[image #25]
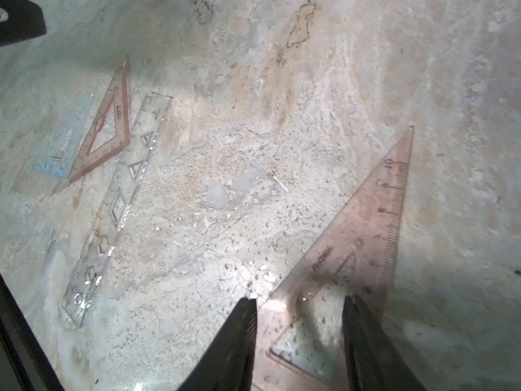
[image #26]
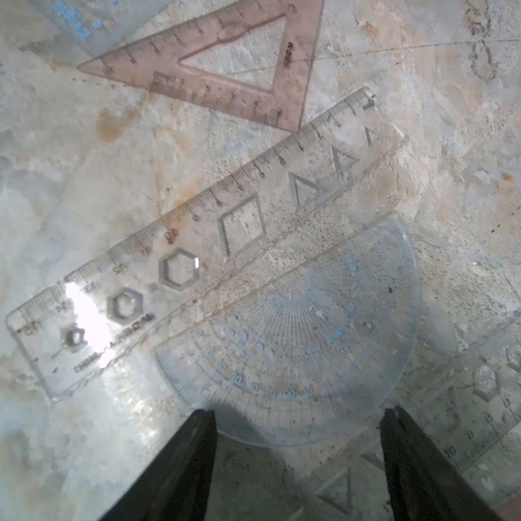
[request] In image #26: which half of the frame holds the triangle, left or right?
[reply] left
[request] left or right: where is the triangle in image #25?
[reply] right
